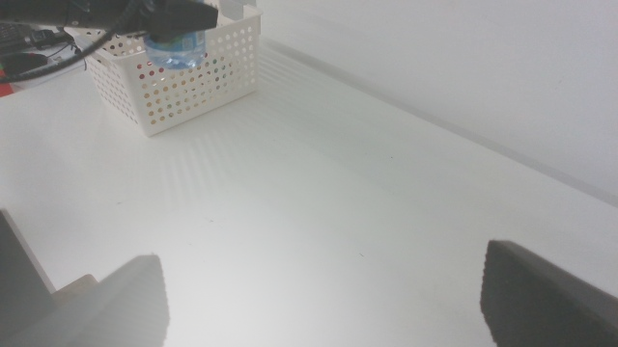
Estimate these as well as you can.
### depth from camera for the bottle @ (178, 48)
45.2 cm

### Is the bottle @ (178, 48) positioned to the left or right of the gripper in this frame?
left

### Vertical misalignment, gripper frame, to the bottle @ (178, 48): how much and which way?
up: 3.9 cm

